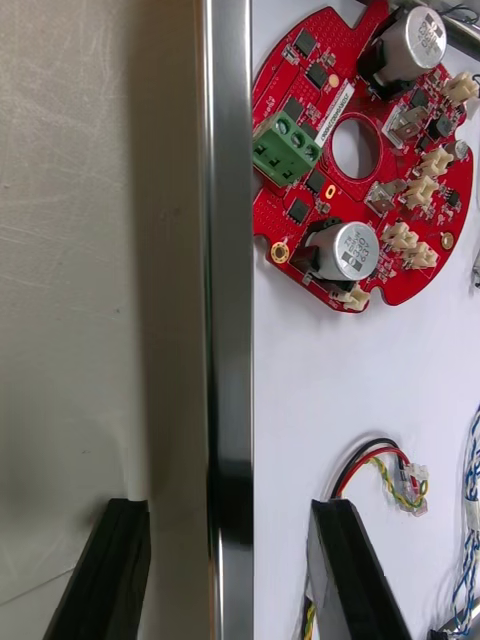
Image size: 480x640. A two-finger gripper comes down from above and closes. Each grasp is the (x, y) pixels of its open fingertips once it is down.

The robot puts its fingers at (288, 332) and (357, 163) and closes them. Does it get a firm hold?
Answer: Yes

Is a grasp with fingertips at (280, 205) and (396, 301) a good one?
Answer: Yes

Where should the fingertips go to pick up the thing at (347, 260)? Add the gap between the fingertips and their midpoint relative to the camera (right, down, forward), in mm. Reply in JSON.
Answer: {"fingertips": [[259, 227], [402, 282]], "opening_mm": 54, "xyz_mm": [31, -18, 117]}

